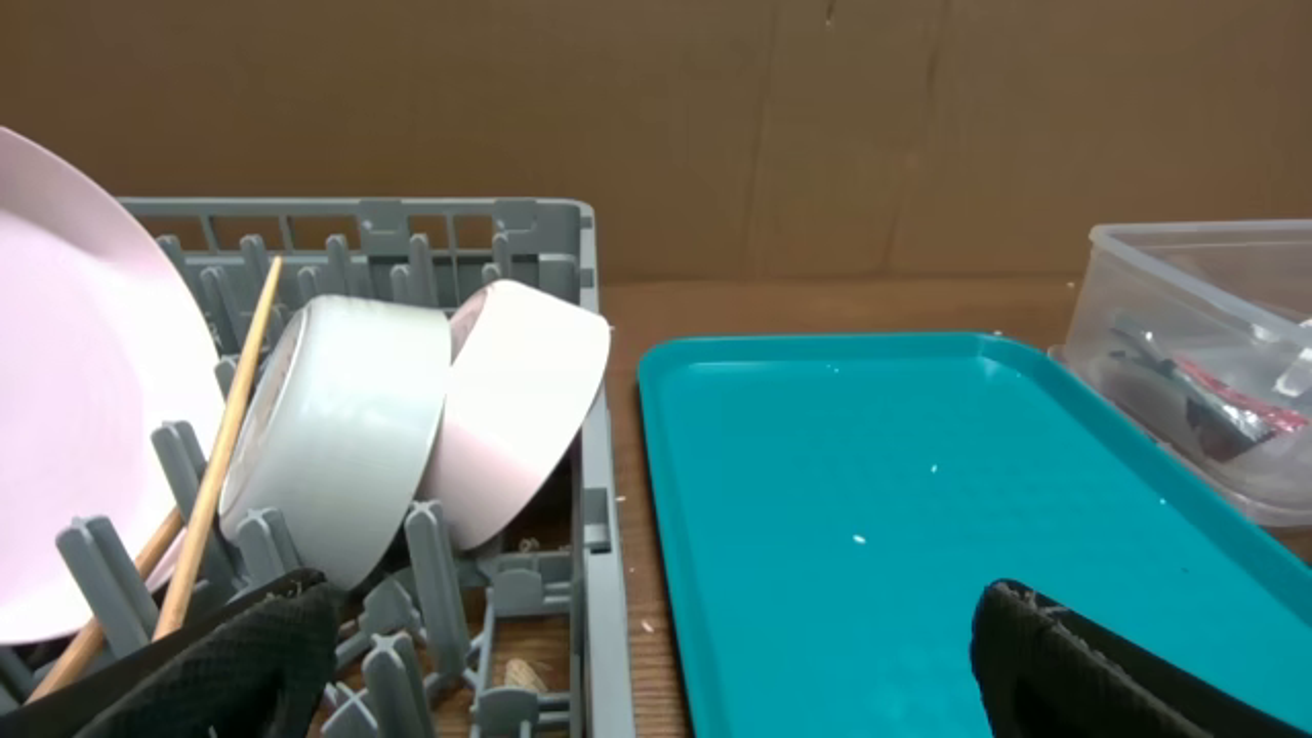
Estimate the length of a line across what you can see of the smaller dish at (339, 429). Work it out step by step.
Physical size ≈ 9.2 cm
Edge pixels: (295, 544), (389, 304)
Size in pixels = √((389 − 295)² + (544 − 304)²) = 258 px
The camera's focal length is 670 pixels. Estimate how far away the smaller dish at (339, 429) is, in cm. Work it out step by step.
Distance = focal length × physical size ÷ size in pixels = 670 × 9.2 ÷ 258 = 23.9 cm
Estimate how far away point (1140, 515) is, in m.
0.361
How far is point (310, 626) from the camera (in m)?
0.089
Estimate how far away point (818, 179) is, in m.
0.594
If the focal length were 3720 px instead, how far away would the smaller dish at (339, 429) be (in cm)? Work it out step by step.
Distance = focal length × physical size ÷ size in pixels = 3720 × 9.2 ÷ 258 = 132.7 cm
